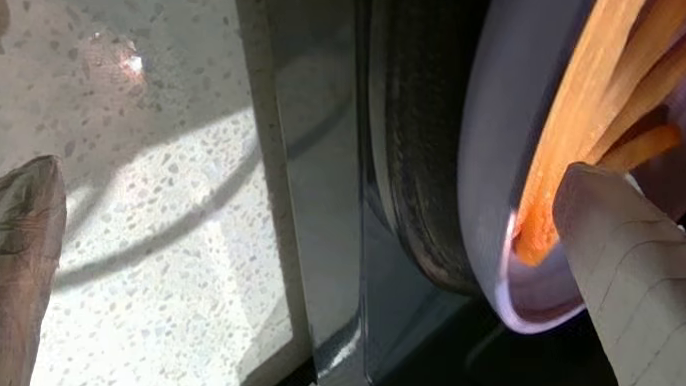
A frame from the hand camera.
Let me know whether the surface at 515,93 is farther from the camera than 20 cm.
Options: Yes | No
No
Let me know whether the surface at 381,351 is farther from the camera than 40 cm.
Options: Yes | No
No
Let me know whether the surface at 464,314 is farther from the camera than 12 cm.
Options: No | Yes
Yes
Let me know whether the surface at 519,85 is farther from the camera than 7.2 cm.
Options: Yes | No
Yes
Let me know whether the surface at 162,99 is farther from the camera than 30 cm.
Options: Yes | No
No
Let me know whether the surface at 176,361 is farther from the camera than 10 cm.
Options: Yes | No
Yes
